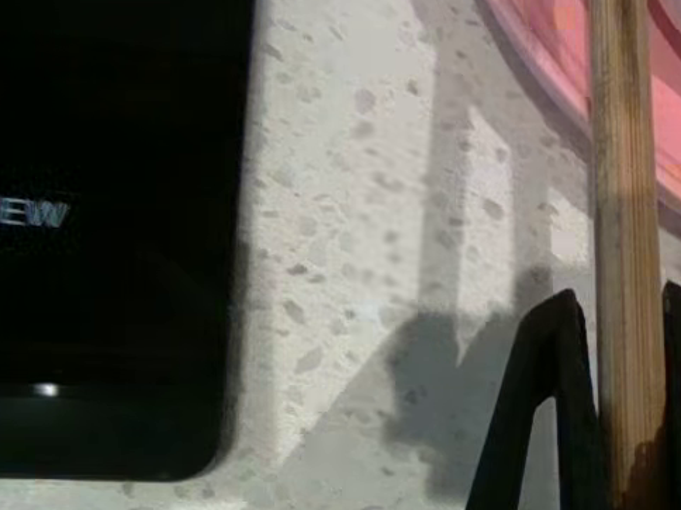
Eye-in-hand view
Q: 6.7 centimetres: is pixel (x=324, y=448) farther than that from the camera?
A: Yes.
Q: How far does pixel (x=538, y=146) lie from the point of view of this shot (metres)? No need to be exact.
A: 0.18 metres.
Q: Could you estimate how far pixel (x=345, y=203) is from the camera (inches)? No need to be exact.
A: 7 inches.
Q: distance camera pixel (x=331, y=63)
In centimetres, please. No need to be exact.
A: 18 centimetres.
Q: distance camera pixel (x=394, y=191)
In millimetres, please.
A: 177 millimetres.
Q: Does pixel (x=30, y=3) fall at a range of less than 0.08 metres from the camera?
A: No.
